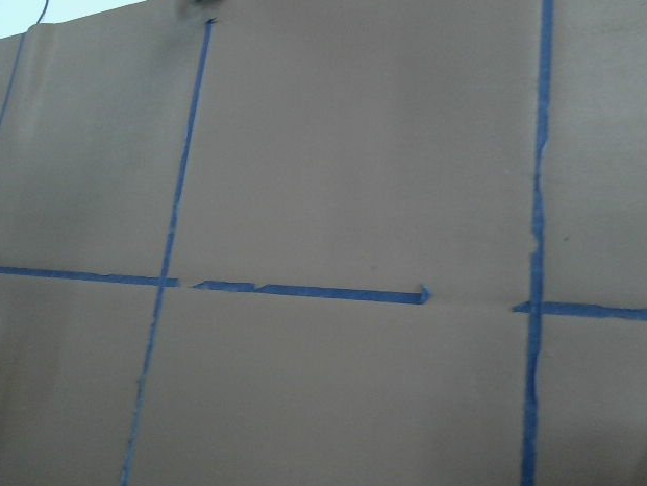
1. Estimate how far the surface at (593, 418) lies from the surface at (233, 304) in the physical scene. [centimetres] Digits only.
34
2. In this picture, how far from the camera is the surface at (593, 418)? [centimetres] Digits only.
36
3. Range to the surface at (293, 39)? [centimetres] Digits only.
56
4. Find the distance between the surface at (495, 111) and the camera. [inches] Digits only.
18
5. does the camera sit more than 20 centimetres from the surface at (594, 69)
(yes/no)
Yes
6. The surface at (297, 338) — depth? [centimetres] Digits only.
47
